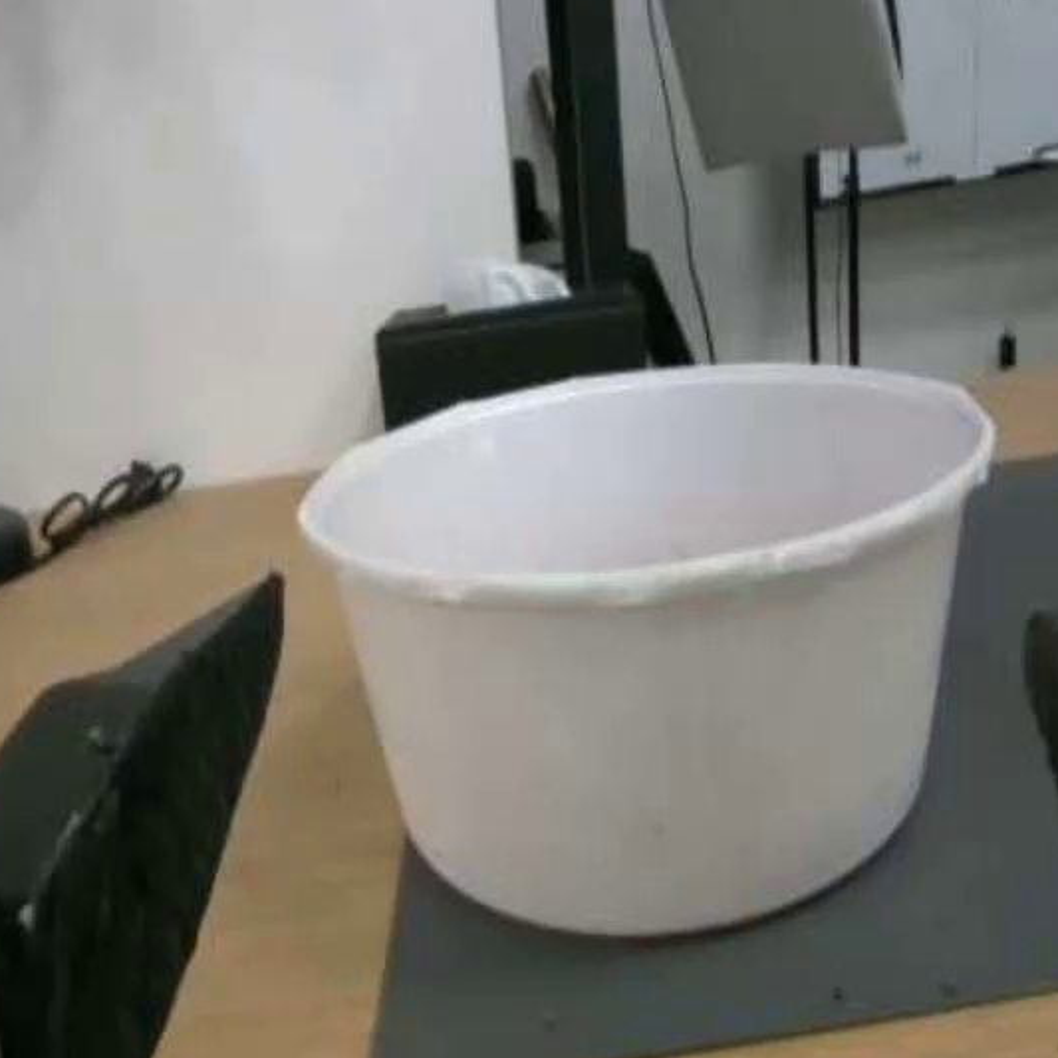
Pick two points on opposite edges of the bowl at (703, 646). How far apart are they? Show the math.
True size ≈ 17.0 cm
Opposite edges: (366, 686), (948, 618)
Apparent size = √((948 − 366)² + (686 − 618)²) = 586 px
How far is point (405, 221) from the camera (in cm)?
80.5
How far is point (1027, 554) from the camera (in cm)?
48.1
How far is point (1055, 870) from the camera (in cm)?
28.2
